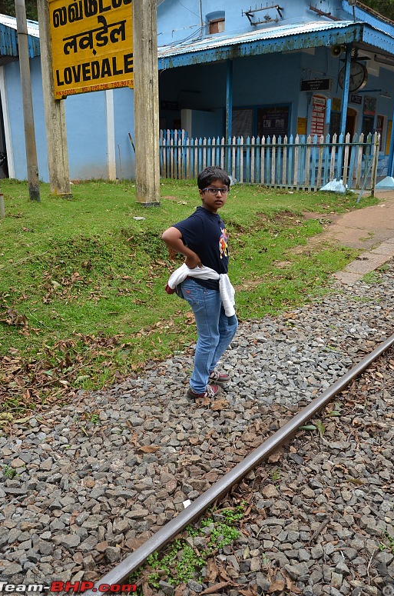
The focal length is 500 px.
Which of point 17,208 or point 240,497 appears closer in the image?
point 240,497

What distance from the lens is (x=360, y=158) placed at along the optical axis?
12.8 m

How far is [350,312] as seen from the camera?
6288 millimetres

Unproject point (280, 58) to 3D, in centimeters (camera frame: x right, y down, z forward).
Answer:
(283, -806, 1679)

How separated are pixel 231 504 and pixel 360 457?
1042mm

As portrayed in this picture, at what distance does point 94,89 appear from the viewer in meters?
9.18

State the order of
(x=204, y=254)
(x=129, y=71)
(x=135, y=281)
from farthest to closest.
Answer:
(x=129, y=71) → (x=135, y=281) → (x=204, y=254)

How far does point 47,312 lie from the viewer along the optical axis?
18.5ft

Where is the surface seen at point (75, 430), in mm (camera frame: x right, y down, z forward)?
(-914, 995, 3764)

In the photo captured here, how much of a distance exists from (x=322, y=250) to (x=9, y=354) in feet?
19.6

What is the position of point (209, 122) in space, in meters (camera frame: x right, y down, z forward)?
(0.48, -6.85, 19.48)

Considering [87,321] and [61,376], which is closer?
[61,376]

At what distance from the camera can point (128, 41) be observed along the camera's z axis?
330 inches

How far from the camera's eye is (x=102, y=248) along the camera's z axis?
7.15 metres

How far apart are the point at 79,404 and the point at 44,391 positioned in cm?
42

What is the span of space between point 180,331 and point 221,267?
188 cm

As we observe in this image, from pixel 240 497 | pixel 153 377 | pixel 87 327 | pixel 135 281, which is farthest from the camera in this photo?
pixel 135 281

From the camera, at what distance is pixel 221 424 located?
12.7 feet

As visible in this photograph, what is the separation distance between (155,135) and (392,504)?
7306 mm

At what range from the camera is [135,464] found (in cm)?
337

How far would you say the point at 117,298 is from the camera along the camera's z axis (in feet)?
20.6

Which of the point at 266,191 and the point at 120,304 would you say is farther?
the point at 266,191

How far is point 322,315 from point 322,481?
317cm
